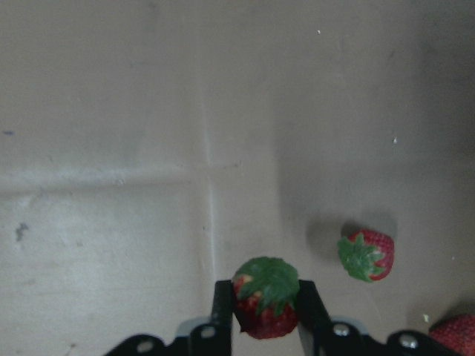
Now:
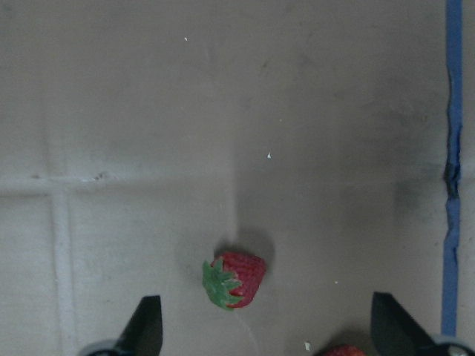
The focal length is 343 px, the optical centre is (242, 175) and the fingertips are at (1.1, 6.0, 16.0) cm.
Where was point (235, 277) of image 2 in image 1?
[378, 250]
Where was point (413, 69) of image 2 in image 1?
out of view
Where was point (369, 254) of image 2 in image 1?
out of view
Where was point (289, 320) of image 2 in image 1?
[409, 293]
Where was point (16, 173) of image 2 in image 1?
[164, 162]
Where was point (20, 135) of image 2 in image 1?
[167, 126]
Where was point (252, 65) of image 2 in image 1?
[380, 55]
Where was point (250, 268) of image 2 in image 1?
[387, 243]
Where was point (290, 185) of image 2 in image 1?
[414, 168]
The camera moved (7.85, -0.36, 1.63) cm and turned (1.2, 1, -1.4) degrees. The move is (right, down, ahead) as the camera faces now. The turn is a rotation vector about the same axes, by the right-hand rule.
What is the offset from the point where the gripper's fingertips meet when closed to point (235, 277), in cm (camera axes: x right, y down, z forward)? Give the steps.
Same point in image 1: (378, 250)
Lens distortion: small
Corrected for the turn = (378, 250) rotated by (-1.2, -1, 1.4) degrees = (370, 260)
Disparity in x = 370 - 235 = 135 px
Pixels from centre = 370 - 242 = 128 px
Depth = (focal length × move right - pixels from centre × move ahead) / disparity = (343 × 7.85 - 128 × 1.63) / 135 = (2692.55 - 208.64) / 135 = 2483.91 / 135 = 18.4 cm
Right of the camera = (x - centre x) × depth / focal length = (235 - 242) × 18.4 / 343 = -0.4 cm
Down from the camera = (y - centre y) × depth / focal length = (277 - 175) × 18.4 / 343 = 5.5 cm
From the fingertips = (right, down, depth) - fingertips = (-0.4, 5.5, 18.4) - (1.1, 6.0, 16.0) = (-1.5, -0.5, 2.4) cm
Between the fingers? no
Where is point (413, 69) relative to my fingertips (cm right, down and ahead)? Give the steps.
Same point in image 1: out of view, so can't triangulate
Estimated depth ≈ 20.5 cm
Right of the camera = (x - centre x) × depth / focal length = (413 - 242) × 20.5 / 343 = 10.2 cm
Down from the camera = (y - centre y) × depth / focal length = (69 - 175) × 20.5 / 343 = -6.3 cm
From the fingertips = (right, down, depth) - fingertips = (10.2, -6.3, 20.5) - (1.1, 6.0, 16.0) = (9.1, -12.3, 4.5) cm
Between the fingers? no
